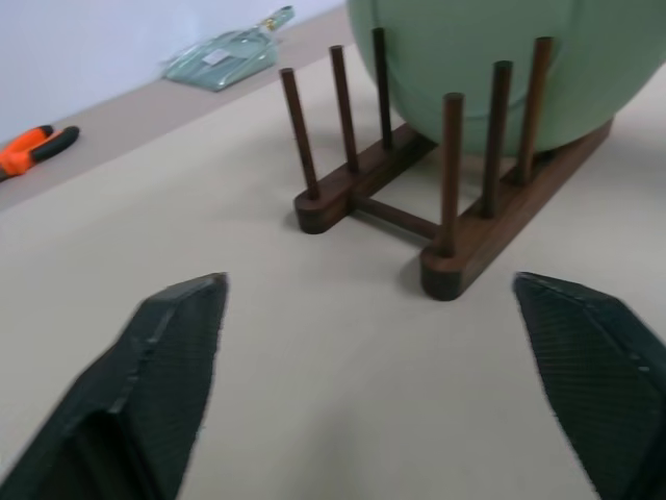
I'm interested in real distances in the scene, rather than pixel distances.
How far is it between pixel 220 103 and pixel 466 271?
0.378 m

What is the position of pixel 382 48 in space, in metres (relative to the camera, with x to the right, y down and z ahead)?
(0.030, -0.122, 0.244)

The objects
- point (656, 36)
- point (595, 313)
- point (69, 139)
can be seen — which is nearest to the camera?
point (595, 313)

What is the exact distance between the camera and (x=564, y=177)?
0.245m

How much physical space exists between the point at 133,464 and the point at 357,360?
0.392 ft

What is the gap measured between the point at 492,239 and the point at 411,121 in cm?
11.3

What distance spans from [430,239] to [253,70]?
0.409 metres

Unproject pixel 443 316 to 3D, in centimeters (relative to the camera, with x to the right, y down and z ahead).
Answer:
(5.0, 2.9, 18.4)

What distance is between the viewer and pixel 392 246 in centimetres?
22.9

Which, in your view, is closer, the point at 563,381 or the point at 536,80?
the point at 563,381

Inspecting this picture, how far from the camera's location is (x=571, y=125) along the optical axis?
8.38 inches

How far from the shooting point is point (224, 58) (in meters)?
0.542

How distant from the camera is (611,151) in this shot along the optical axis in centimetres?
26.7

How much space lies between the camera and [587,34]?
0.575 feet

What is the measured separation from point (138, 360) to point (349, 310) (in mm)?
139

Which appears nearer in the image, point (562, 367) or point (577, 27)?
point (562, 367)

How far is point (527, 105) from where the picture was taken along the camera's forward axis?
0.661 ft

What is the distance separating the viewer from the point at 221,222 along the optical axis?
27.0 centimetres

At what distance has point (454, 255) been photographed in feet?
0.624

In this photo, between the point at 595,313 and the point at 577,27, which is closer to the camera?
the point at 595,313

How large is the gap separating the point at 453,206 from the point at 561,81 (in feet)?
0.282

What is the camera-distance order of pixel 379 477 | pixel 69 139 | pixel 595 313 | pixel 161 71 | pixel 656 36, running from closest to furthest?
1. pixel 595 313
2. pixel 379 477
3. pixel 656 36
4. pixel 69 139
5. pixel 161 71

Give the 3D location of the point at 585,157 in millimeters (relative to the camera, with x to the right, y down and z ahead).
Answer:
(163, -61, 261)
